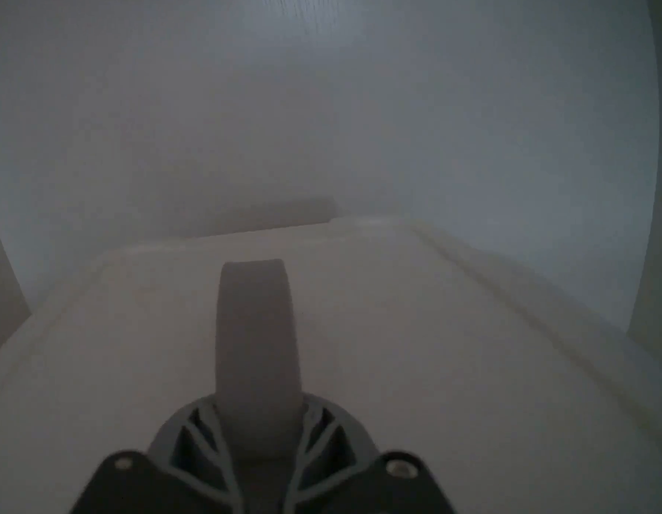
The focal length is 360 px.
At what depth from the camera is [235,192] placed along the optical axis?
44.4 cm

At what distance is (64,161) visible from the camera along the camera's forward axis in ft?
1.319

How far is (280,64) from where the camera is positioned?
40.2 cm

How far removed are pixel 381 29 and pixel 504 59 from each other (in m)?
0.150

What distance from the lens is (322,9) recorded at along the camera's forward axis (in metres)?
0.388

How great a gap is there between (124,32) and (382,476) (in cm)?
48.8

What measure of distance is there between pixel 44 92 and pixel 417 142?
1.510 feet

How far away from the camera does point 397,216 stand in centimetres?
47.4

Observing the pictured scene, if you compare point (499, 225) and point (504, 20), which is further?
point (499, 225)

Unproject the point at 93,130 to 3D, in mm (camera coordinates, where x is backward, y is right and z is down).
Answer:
(-396, -285, -161)

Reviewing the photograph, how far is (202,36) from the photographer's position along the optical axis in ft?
1.250

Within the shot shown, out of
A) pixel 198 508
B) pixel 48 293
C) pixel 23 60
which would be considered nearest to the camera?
pixel 198 508

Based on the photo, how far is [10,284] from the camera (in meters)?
0.431

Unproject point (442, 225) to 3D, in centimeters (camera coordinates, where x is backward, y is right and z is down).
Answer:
(-48.4, 14.4, -4.1)

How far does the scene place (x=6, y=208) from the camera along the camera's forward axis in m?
0.407

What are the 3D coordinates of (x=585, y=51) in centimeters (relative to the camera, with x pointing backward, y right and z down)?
(-42.6, 32.6, -25.9)

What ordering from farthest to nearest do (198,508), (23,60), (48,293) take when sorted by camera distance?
(48,293) → (23,60) → (198,508)

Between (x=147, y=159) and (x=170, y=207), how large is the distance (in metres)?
0.065

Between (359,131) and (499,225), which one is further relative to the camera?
(499,225)

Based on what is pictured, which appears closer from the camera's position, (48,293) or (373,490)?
(373,490)

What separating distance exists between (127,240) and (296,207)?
0.234 m

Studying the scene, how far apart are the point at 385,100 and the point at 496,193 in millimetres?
183

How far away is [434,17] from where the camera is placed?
15.84 inches
